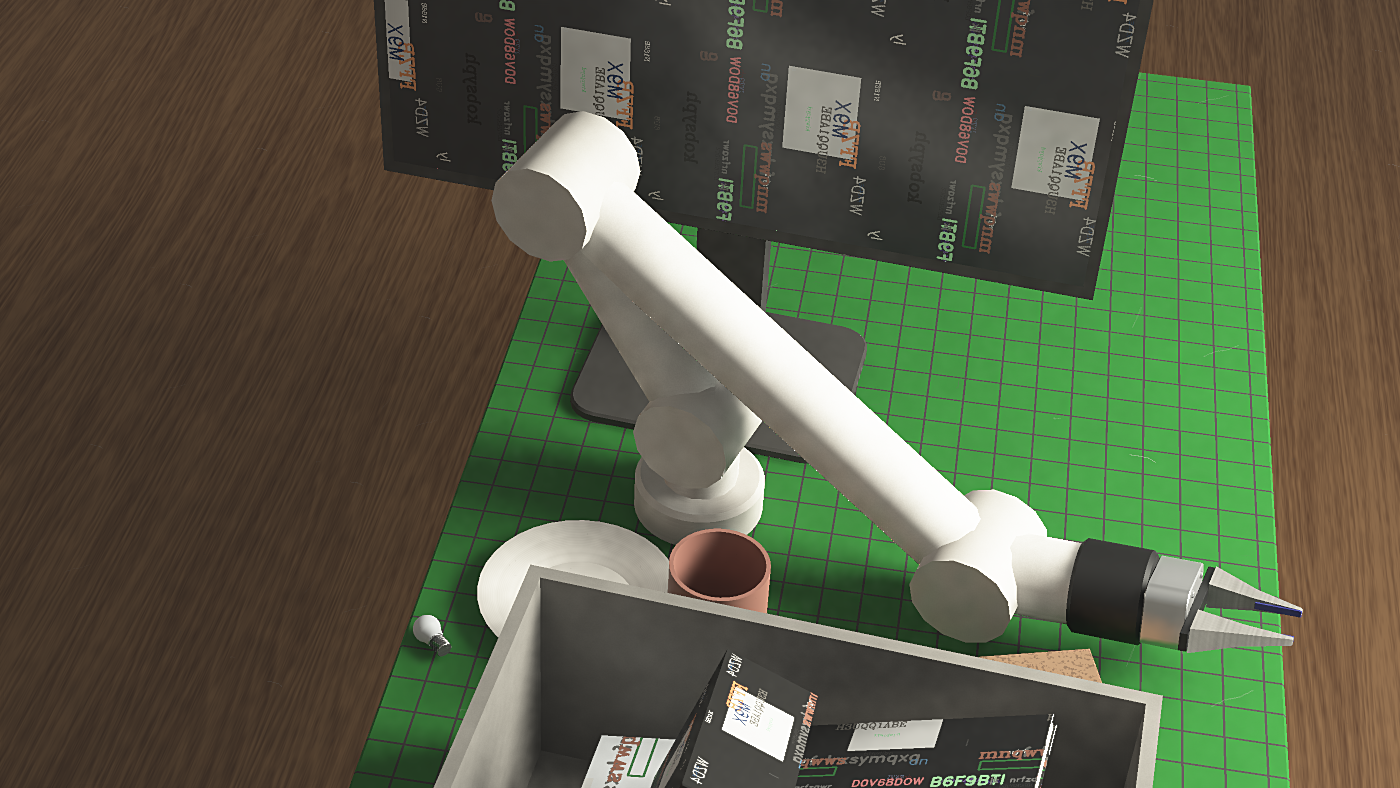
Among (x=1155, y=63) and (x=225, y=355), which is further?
(x=1155, y=63)

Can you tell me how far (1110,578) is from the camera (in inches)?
59.24

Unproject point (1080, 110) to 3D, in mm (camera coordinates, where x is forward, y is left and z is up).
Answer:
(1560, -270, 201)

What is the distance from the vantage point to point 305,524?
9.285 ft

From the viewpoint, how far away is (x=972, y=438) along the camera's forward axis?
1.762 meters

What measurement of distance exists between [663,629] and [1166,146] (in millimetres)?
927

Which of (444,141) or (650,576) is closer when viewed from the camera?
(650,576)

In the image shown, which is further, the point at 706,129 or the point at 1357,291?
the point at 1357,291

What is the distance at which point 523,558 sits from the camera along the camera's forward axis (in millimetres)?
1623

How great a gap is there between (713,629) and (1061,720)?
0.728 ft

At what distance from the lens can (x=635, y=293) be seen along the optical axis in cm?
154.1

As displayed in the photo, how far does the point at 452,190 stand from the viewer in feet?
11.154

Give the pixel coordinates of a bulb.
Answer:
[431,634]

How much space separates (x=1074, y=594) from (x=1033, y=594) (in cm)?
3.0

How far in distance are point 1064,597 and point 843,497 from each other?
0.240 meters

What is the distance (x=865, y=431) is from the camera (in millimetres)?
1538

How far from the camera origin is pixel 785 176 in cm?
165.9

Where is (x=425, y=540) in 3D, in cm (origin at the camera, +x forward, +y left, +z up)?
(281.8, 35.1, -18.8)
